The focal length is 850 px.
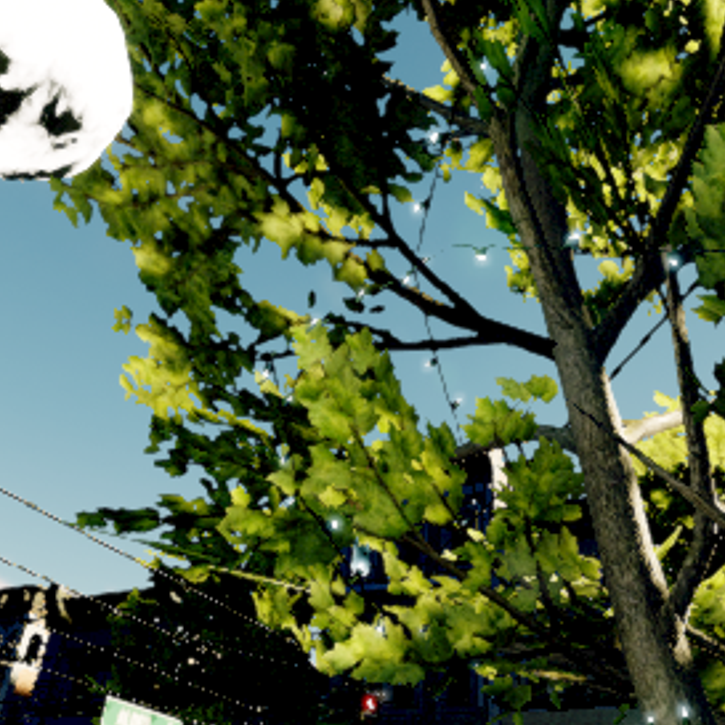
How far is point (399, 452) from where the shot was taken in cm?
281

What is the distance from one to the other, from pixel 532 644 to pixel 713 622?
48.8 inches

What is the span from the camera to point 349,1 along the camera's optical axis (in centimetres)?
309

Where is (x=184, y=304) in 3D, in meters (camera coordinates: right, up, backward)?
(-0.83, 0.25, -4.17)

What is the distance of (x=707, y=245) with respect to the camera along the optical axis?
209 cm

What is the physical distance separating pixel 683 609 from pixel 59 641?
29.2 meters

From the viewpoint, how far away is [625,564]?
2.85m

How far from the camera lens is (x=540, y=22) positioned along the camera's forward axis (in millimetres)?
2275

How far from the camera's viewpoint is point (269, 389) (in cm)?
530

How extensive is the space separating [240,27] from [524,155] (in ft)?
4.80

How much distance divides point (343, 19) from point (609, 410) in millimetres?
1709

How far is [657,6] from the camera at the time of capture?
12.7ft

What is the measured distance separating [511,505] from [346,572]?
22478mm

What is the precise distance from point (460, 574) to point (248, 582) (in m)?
19.7

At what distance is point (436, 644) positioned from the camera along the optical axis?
280cm

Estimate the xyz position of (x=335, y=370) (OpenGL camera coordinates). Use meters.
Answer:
(-0.08, -0.04, -2.85)

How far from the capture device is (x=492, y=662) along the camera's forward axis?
109 inches

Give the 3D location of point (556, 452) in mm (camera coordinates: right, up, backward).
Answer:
(649, -307, -2749)
